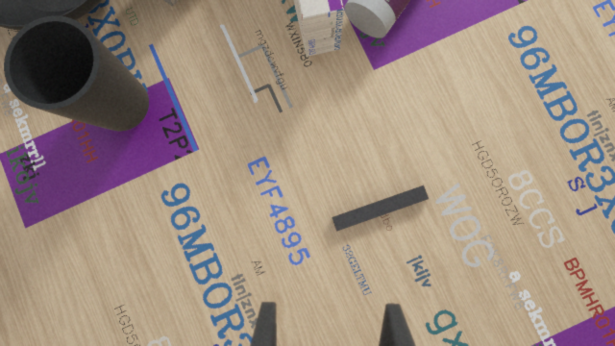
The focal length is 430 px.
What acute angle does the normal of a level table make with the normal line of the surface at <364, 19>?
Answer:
90 deg.
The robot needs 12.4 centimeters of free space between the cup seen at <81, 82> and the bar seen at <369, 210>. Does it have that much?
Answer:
Yes.
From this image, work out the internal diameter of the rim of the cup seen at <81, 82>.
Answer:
6.3 centimeters.
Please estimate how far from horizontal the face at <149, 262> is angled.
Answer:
0 deg.
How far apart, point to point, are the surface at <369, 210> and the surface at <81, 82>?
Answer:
28.9 centimeters.
